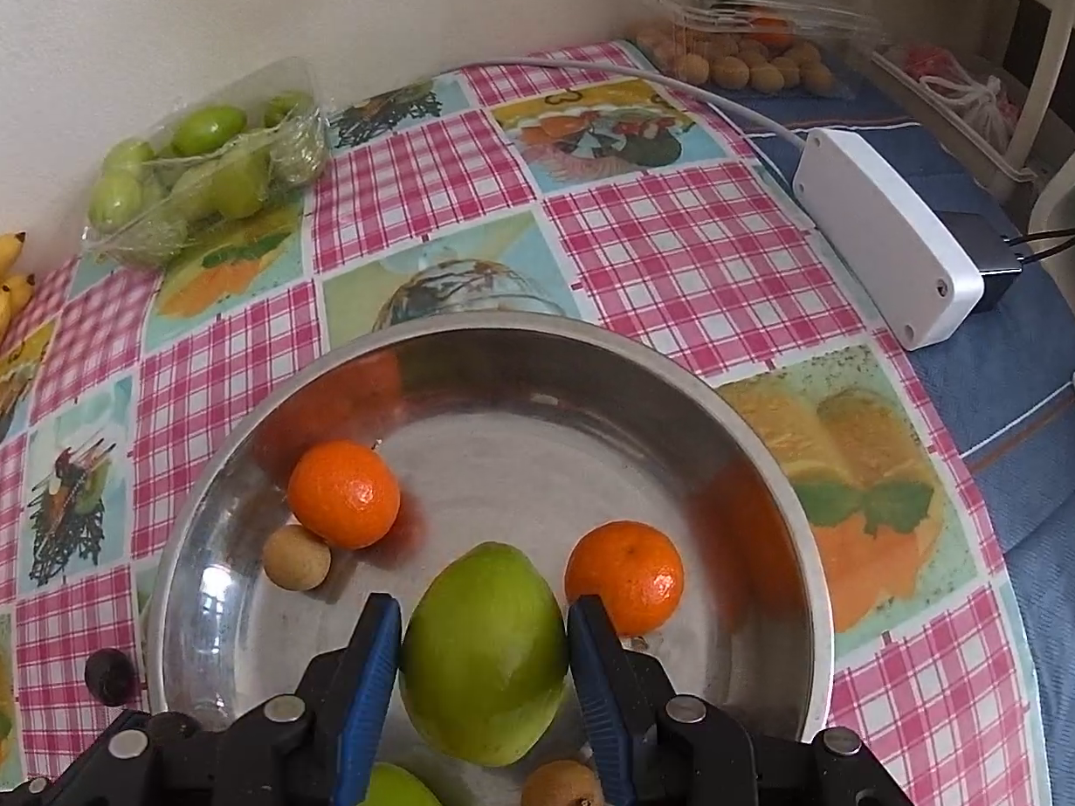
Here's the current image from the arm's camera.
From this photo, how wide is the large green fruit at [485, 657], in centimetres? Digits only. 3.8
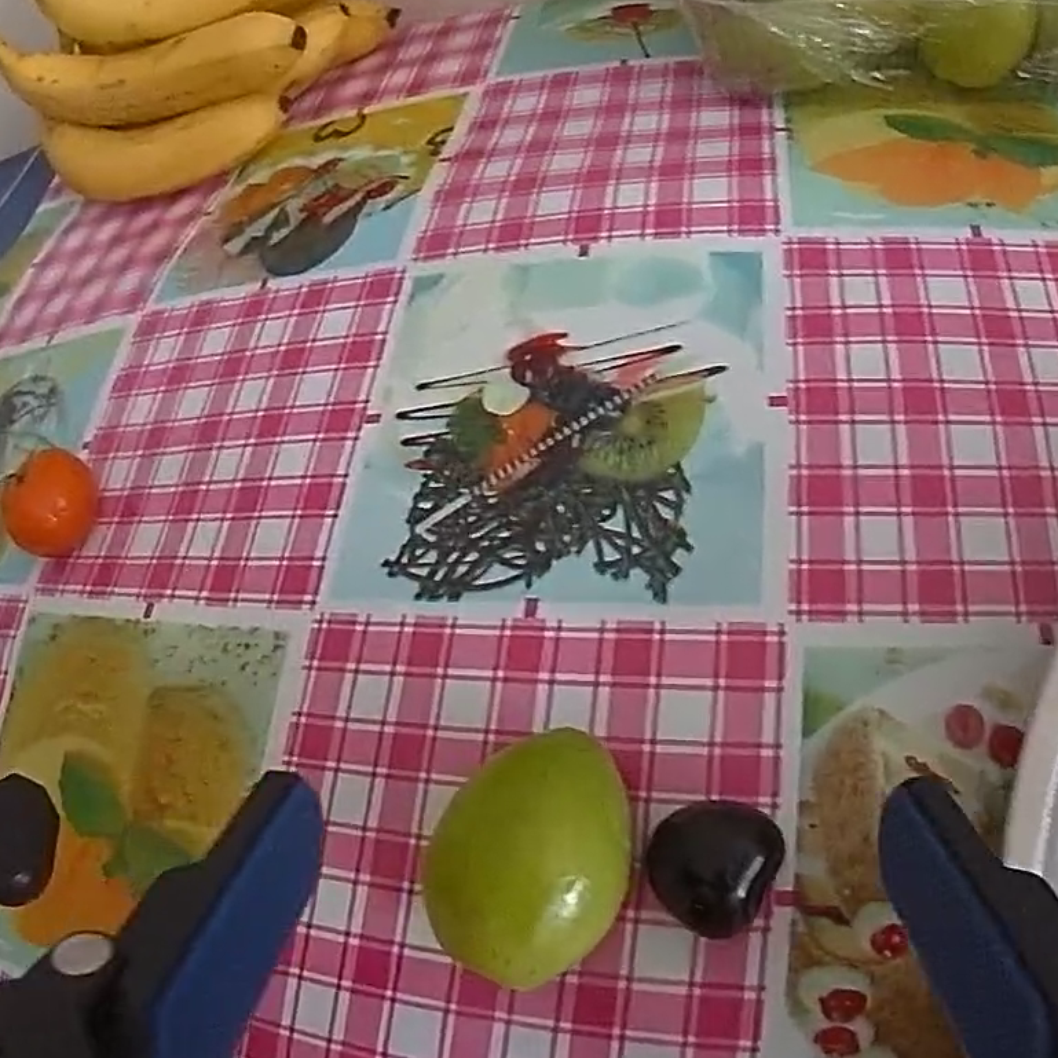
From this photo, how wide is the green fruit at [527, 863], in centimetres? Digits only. 3.8
